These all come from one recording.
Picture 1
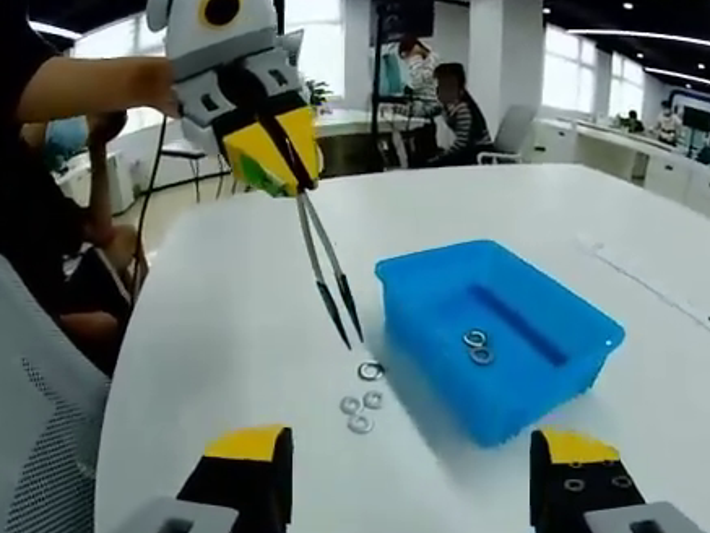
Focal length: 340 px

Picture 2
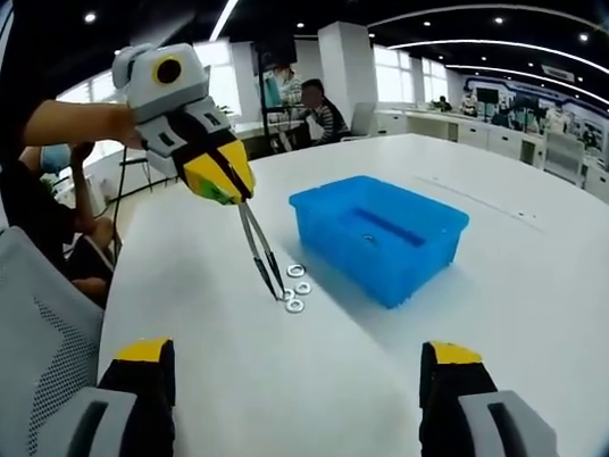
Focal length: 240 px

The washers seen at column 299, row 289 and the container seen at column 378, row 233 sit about 12.6 cm from each other.
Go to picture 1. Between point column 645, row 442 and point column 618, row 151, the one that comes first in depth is point column 645, row 442.
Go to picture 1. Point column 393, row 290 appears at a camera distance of 25.2 cm.
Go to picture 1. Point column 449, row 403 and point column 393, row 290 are 9.1 cm apart.
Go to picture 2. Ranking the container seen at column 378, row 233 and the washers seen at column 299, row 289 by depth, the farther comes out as the container.
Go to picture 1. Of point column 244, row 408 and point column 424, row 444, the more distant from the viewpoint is point column 244, row 408.
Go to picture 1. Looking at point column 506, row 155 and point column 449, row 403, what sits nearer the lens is point column 449, row 403.
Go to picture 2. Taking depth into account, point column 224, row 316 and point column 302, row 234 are 13.3 cm apart.
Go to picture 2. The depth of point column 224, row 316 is 19.4 cm.
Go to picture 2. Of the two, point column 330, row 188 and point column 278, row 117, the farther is point column 278, row 117.
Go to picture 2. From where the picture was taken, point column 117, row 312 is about 19.6 cm away.
